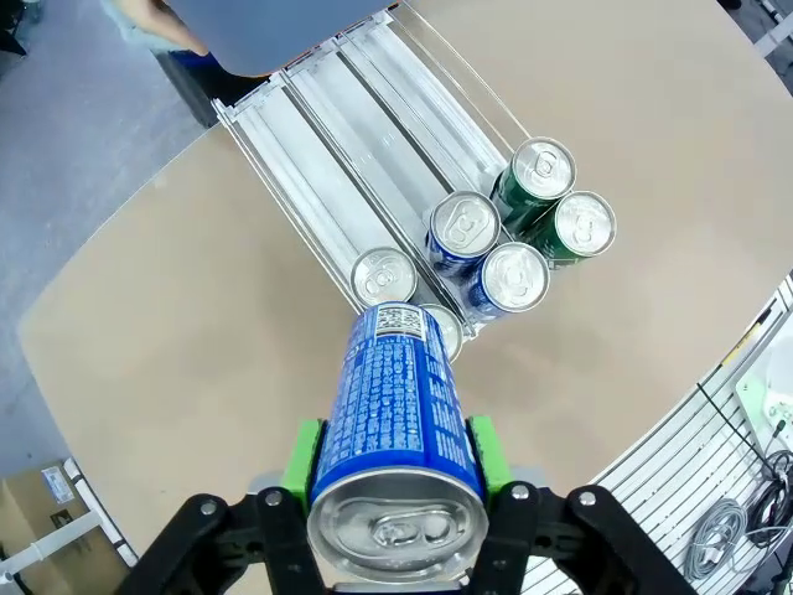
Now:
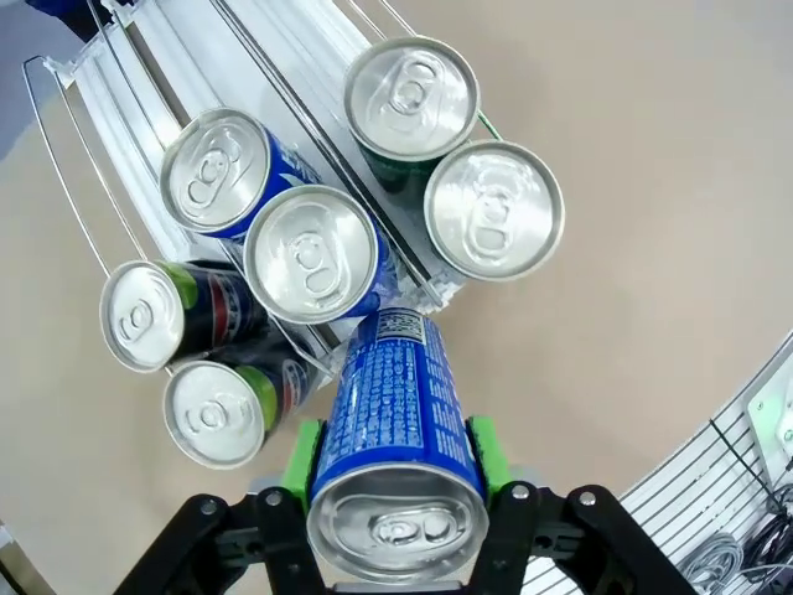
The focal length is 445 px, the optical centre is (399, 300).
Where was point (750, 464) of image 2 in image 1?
[744, 436]
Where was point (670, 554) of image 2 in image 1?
[686, 515]
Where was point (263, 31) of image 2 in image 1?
[401, 107]
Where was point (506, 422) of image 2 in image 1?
[569, 375]
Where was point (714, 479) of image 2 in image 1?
[715, 448]
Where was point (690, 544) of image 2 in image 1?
[700, 508]
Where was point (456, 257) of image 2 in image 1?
[569, 246]
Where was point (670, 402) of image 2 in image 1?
[676, 363]
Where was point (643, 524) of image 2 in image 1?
[662, 486]
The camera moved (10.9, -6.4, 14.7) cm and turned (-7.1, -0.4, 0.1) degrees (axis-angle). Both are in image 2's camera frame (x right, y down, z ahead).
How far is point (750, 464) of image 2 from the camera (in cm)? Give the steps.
Same point in image 1: (744, 436)
Lens distortion: too large to triangulate
Depth ≈ 44.2 cm
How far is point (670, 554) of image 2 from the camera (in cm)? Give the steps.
Same point in image 1: (686, 515)
Lens distortion: too large to triangulate
Depth ≈ 45.4 cm
